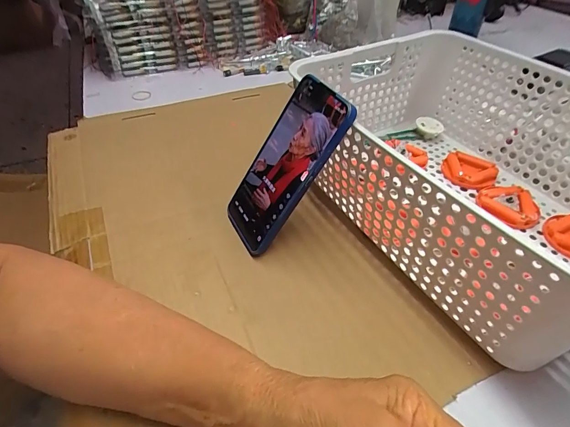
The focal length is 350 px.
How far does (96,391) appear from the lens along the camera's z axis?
231mm

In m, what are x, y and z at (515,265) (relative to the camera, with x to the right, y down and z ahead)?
(0.144, 0.032, 0.222)

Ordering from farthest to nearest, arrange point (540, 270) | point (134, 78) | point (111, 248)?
point (134, 78)
point (111, 248)
point (540, 270)

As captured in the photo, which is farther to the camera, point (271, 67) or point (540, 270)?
point (271, 67)

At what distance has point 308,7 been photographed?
2.731 ft

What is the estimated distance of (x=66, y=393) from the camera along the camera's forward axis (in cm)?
23.8

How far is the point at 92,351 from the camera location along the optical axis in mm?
221

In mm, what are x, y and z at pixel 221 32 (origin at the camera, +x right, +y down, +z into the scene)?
(-121, -347, 679)

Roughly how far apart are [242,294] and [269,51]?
0.55 m

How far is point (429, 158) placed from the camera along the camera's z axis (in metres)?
0.47

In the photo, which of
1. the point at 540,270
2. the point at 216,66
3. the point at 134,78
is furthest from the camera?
the point at 216,66

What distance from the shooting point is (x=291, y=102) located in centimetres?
33.2

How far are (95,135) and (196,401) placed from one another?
0.43m

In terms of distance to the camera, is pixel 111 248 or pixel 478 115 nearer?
pixel 111 248

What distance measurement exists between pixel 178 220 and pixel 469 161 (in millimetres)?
367

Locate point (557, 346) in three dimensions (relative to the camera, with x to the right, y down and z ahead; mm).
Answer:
(182, 89, 237)

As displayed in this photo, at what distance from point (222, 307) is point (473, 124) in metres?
0.40

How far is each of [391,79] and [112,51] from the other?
1.536ft

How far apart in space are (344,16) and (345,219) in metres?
0.54

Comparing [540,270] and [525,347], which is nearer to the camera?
[540,270]

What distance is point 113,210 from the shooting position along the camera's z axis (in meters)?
0.39

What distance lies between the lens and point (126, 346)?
21.9cm

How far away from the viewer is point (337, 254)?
14.07 inches
